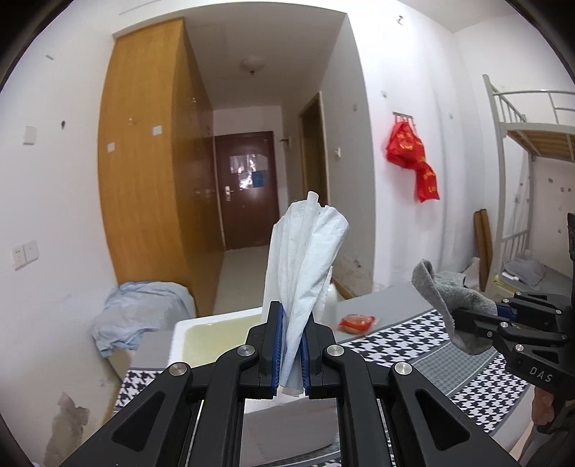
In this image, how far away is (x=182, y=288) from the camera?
1285mm

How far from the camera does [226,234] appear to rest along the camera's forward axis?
380.1cm

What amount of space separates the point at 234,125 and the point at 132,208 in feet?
9.49

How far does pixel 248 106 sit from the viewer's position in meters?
3.26

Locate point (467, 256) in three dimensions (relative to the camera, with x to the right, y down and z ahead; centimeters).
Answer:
(186.4, 7.1, 176.5)

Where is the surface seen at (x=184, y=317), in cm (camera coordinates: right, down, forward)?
(-63.6, 41.3, 119.7)

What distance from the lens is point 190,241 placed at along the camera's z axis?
149.7cm

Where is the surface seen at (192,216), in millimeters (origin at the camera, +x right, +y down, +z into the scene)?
(-766, -267, 1613)

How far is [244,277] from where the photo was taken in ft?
8.91

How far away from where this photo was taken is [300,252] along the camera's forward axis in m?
0.12

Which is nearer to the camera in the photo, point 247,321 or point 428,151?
point 247,321

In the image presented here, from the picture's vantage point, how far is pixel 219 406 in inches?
1.98

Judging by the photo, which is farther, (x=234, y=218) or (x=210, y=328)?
(x=234, y=218)

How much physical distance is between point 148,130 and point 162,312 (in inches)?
42.97

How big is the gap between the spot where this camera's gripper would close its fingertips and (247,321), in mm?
190

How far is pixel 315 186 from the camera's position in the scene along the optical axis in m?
2.76

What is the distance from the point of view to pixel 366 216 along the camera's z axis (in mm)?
1518

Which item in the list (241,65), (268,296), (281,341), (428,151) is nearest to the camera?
(281,341)

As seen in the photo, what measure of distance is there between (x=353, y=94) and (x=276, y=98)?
2264mm

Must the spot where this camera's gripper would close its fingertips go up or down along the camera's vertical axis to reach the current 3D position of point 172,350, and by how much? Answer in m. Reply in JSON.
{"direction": "down", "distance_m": 0.087}

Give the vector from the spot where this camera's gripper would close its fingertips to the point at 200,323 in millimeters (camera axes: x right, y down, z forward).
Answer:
(-124, 68, 151)

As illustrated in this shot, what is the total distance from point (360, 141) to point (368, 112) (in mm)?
235

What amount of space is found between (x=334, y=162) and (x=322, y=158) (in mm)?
301

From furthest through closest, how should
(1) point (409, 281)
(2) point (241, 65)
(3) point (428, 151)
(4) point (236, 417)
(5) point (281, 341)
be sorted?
(2) point (241, 65), (3) point (428, 151), (1) point (409, 281), (5) point (281, 341), (4) point (236, 417)

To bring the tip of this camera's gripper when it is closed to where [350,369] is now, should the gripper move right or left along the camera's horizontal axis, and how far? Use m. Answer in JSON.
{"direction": "right", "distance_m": 0.021}

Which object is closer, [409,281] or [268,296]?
[268,296]

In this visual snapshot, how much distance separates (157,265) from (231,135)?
293.8 cm
